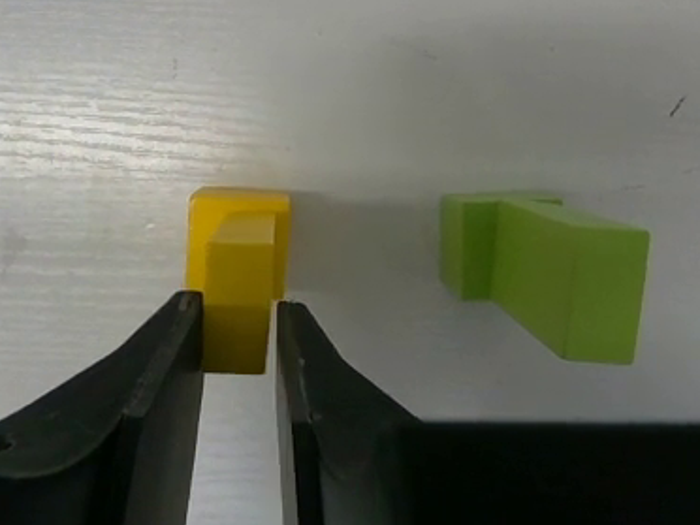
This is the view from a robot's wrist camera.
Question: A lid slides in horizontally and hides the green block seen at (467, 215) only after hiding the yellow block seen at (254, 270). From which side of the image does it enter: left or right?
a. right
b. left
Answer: b

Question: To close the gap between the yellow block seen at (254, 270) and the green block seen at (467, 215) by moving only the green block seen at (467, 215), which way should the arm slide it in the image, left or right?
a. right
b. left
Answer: b

